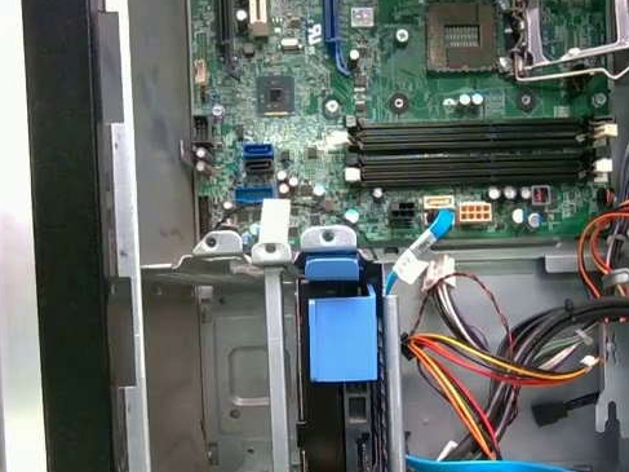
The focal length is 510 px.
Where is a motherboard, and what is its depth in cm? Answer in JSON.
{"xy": [376, 110], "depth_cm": 29.7}
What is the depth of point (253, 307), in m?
0.312
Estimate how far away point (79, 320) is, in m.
0.142
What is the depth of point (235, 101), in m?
0.295
